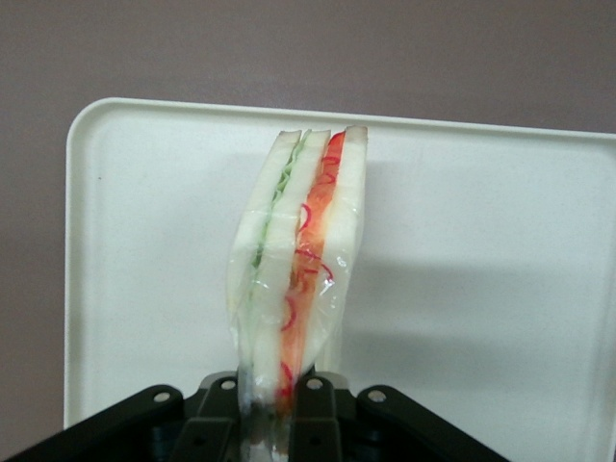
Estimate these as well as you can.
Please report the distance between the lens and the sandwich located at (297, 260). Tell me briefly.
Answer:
About 13.2 cm.
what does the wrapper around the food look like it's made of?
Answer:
It looks like clear plastic film.
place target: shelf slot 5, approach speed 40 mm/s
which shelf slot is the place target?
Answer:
slot 5
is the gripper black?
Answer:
Yes, the gripper is black.
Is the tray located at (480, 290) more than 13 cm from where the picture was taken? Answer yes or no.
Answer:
Yes.
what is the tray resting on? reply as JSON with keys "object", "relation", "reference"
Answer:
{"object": "tray", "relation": "on", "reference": "grayish-brown surface"}
